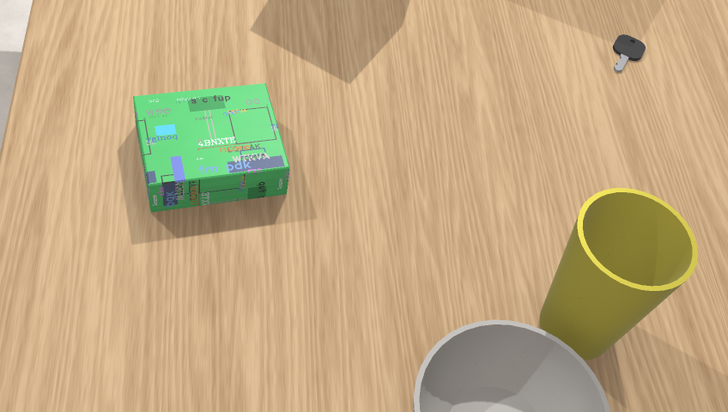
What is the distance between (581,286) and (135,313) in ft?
0.832

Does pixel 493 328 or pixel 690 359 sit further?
pixel 690 359

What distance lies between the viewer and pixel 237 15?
0.675 metres

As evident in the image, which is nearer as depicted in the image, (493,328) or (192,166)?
(493,328)

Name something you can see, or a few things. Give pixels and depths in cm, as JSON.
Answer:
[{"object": "key", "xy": [627, 50], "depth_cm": 71.3}, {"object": "box", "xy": [209, 147], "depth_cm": 55.9}]

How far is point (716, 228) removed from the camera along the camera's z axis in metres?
0.618

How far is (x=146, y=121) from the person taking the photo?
1.850ft

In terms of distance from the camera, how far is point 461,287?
22.00 inches

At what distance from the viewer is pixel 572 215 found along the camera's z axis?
1.990 feet

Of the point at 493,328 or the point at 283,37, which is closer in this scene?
the point at 493,328

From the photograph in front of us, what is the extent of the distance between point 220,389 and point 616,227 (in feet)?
0.802

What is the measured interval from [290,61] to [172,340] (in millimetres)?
241

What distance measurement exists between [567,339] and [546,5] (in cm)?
32.4

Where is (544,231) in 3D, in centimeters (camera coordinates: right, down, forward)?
(12.1, 1.7, 59.5)

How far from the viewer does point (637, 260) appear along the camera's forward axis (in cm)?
52.2

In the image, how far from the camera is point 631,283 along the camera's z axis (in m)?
0.457

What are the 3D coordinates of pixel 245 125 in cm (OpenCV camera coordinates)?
(-7.7, -5.2, 57.4)

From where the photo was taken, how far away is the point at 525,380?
51.6 centimetres
